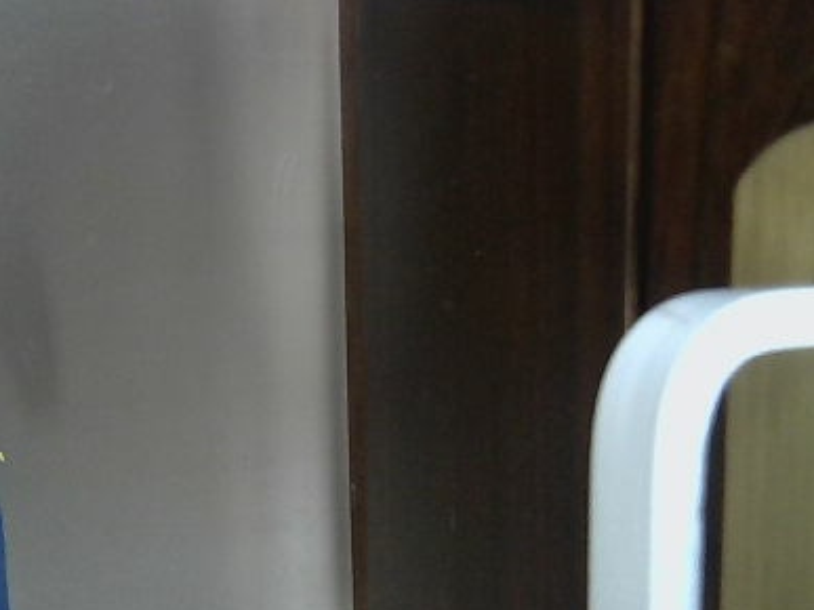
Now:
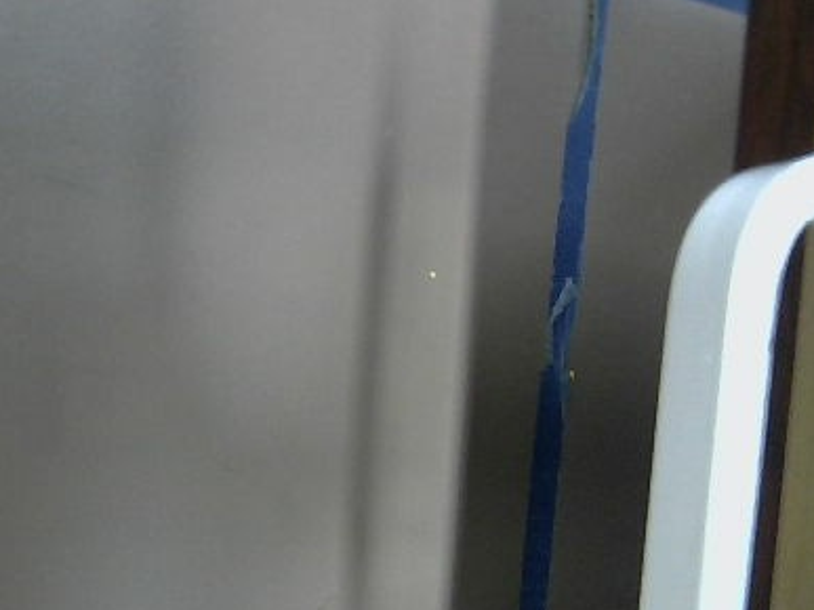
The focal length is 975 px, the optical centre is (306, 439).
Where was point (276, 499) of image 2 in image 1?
out of view
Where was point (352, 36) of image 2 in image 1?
out of view
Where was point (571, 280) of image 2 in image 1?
out of view
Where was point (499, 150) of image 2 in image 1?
out of view
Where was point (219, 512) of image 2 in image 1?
out of view
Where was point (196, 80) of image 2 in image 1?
out of view
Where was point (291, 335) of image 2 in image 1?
out of view
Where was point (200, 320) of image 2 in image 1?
out of view
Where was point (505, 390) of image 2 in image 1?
out of view
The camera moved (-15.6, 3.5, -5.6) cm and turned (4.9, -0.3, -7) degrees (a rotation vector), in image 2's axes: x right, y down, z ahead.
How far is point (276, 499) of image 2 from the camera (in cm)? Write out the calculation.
Match in image 1: out of view, so can't triangulate
Depth by eye ~ 26.2 cm
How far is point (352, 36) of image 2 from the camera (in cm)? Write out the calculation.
Match in image 1: out of view, so can't triangulate
Depth by eye ~ 25.8 cm
